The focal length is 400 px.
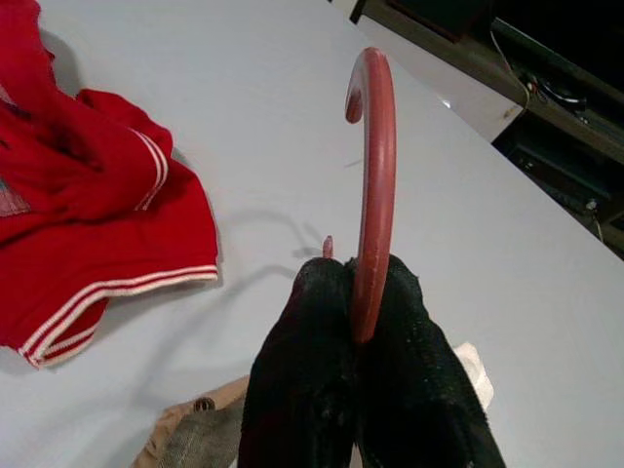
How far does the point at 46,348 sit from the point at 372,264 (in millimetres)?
191

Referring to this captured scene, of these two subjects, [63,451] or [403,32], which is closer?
[63,451]

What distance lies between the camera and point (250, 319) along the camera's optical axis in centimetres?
25.3

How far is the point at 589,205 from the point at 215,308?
1387 mm

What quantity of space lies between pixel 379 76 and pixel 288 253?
238 millimetres

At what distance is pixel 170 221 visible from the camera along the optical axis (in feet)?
0.858

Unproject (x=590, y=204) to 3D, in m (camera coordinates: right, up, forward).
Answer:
(0.886, 0.079, 1.250)

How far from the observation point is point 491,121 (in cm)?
114.7

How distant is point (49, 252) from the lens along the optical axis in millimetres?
210

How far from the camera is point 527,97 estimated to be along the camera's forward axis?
3.551ft

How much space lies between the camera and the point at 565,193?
1245 mm

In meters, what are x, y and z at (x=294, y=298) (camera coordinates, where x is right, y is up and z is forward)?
(-0.004, -0.013, 0.073)

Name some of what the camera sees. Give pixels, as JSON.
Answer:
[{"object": "red hanger", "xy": [375, 176]}]

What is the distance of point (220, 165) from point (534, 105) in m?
1.074

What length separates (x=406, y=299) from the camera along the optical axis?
2.73 inches

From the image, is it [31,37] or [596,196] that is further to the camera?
[596,196]

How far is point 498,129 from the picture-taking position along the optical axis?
3.795 ft

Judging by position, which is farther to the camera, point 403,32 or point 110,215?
point 403,32
